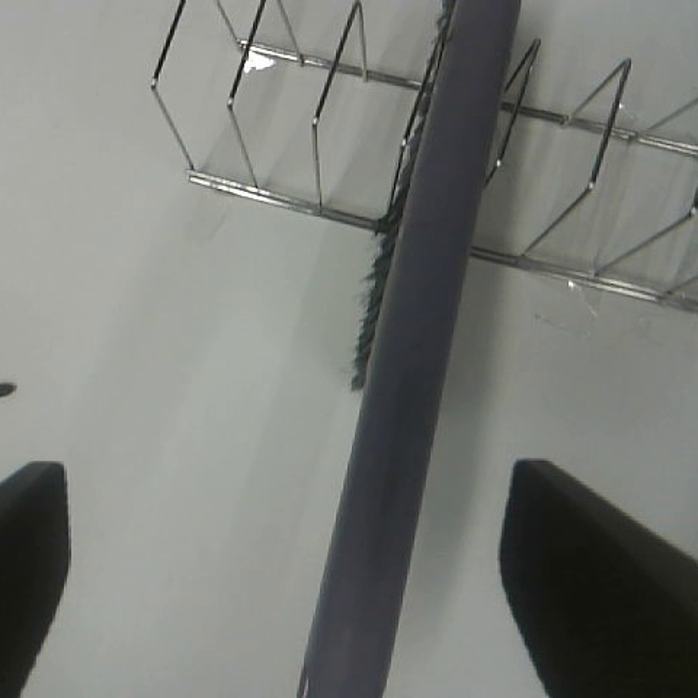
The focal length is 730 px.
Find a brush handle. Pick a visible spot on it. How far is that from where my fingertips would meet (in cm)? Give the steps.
Where the fingertips would meet: pixel (287, 512), depth ~ 12.0 cm
Brush handle: pixel (348, 658), depth ~ 24.5 cm
Ahead = object depth - fingertip depth = 24.5 - 12.0 = 12.5 cm
Right of the fingertips ~ 2.1 cm
Down from the fingertips ~ 8.0 cm
Distance = sqrt(ahead**2 + right**2 + down**2) = sqrt(12.5**2 + 2.1**2 + 8.0**2) = 15.0 cm
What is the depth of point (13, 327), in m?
0.410
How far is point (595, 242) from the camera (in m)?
0.386
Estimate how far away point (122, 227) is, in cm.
41.0
